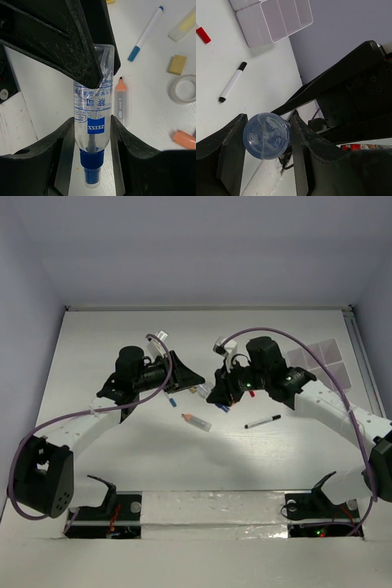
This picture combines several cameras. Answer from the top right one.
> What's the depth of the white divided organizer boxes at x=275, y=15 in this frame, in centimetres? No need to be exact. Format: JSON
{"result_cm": 44}
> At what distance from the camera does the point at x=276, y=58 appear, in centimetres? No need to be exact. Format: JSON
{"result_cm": 59}
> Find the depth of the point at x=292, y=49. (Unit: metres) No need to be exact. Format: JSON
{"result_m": 0.78}
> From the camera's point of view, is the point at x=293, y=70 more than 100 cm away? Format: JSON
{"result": false}
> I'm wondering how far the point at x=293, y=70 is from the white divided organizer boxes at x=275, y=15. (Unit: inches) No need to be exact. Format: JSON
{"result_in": 11}
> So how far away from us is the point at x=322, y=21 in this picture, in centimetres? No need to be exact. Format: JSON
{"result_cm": 70}
